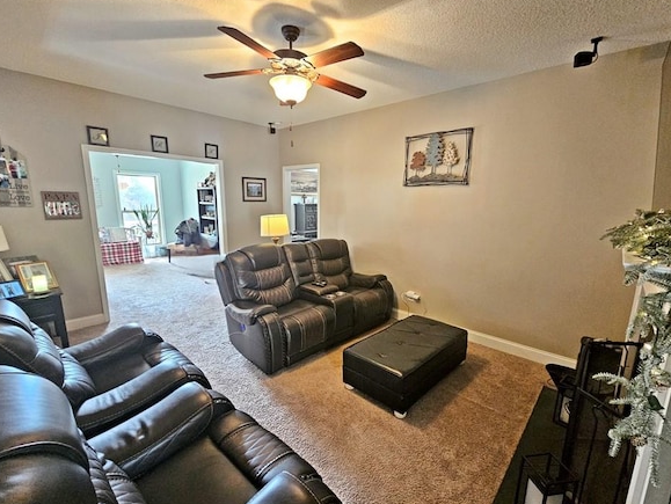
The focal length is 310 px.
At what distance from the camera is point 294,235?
703 centimetres

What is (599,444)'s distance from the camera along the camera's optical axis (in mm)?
1390

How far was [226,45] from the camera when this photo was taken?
2.47 meters

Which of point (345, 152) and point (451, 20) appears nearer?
point (451, 20)

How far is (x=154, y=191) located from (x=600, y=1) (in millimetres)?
9559

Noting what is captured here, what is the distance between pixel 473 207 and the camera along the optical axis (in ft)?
10.5

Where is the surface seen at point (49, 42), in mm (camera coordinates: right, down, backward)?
(-2163, -1586, -2502)

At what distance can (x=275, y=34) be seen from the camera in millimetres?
2332

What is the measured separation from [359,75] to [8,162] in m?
3.47

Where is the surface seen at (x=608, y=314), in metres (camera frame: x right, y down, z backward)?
(2.29, 0.53, -2.52)

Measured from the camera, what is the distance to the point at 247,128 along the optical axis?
16.1ft

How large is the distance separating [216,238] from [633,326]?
831cm

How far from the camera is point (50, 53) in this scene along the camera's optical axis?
2.70 meters

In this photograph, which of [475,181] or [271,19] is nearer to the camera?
[271,19]

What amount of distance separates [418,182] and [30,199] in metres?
4.06

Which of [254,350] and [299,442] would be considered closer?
[299,442]

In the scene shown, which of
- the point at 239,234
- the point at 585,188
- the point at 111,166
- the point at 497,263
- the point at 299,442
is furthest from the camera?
the point at 111,166

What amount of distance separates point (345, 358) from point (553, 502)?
146cm

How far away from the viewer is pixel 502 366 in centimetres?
281

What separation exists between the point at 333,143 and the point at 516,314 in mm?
3171

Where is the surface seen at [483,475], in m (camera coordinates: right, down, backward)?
(0.84, 1.26, -1.70)

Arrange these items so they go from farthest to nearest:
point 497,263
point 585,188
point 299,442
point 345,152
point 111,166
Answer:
point 111,166, point 345,152, point 497,263, point 585,188, point 299,442

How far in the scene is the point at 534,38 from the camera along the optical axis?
7.26ft
